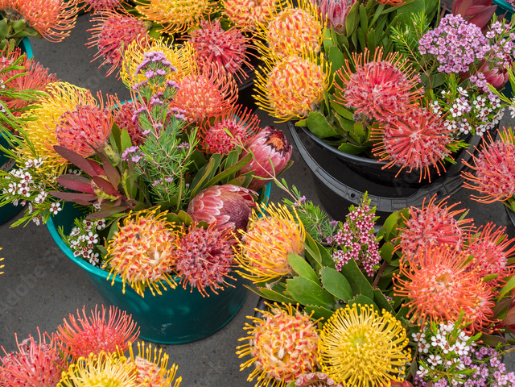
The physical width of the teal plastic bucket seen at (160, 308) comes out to 267 millimetres.
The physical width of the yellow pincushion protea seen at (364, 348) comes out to 95 millimetres.
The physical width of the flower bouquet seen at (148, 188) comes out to 338 millimetres.
